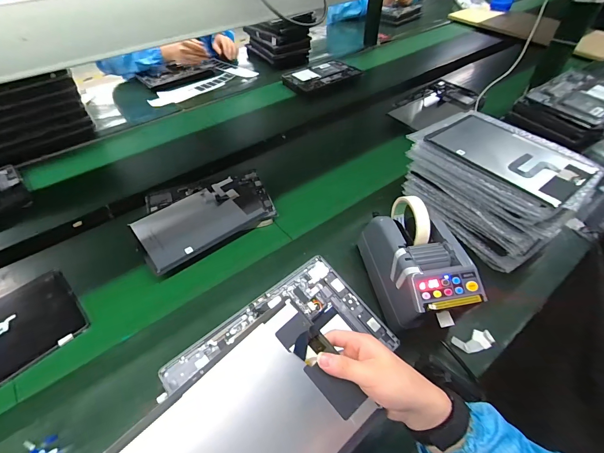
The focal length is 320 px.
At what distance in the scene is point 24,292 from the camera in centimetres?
57.1

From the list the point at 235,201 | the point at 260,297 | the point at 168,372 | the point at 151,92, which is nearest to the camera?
the point at 168,372

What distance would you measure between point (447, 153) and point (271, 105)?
662 millimetres

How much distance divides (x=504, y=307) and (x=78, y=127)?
113.3 centimetres

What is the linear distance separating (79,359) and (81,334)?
4.2cm

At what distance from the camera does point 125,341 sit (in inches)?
20.56

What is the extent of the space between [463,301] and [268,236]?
374mm

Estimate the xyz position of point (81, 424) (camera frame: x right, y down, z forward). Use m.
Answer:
(-0.309, 0.278, 0.451)

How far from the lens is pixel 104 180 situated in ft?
3.12

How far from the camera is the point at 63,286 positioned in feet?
1.93

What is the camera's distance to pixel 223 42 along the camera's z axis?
122.6cm

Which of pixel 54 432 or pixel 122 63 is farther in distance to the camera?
pixel 122 63

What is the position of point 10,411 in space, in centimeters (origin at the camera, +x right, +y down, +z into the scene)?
(-42.3, 26.9, 46.5)

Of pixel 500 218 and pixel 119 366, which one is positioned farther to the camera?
pixel 500 218

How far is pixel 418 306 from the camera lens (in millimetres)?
447

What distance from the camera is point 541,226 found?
544mm

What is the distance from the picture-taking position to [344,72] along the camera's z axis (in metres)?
1.20

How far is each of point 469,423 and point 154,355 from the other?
17.62 inches

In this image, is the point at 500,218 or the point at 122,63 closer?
the point at 500,218

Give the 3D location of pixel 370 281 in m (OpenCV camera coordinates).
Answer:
(0.126, 0.101, 0.588)

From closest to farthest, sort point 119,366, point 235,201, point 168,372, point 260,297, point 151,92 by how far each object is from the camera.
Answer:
point 168,372 < point 260,297 < point 119,366 < point 235,201 < point 151,92

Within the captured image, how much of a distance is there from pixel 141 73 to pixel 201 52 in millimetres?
262

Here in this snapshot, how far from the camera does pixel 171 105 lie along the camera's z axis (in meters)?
1.06
